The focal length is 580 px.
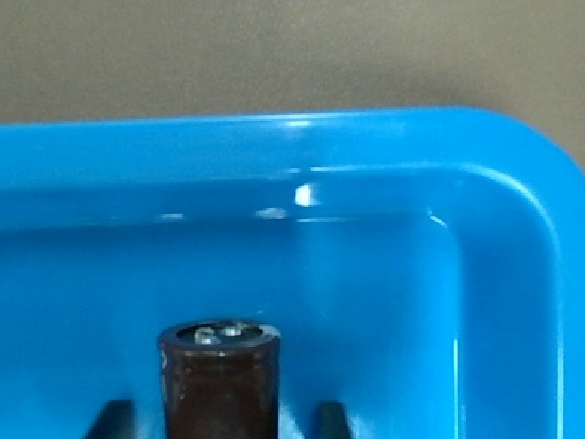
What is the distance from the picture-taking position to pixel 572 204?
0.126 meters

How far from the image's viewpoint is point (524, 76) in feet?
0.515

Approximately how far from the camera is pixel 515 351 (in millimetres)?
142

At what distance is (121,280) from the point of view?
147mm

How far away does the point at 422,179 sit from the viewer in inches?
5.06

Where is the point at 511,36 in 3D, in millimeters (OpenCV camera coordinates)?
(57, -48, 156)

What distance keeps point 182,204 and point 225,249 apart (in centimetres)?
1.9

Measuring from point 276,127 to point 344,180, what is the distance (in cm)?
2.0

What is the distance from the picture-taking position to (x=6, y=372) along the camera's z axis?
14.6cm

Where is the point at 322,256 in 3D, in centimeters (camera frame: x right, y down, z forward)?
(0.8, 1.0, 15.2)

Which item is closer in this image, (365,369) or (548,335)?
(548,335)

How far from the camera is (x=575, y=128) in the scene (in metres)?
0.159

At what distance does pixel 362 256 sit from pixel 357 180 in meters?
0.032

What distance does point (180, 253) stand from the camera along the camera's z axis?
0.487 ft

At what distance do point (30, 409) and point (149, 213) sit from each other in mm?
62

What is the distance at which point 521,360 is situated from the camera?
14.0 cm

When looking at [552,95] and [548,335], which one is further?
[552,95]

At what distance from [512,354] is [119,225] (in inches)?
4.05

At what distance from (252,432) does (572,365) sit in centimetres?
7.2

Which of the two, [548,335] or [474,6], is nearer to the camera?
[548,335]

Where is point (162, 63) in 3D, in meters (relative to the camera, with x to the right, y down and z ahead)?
(-0.034, -0.040, 0.148)
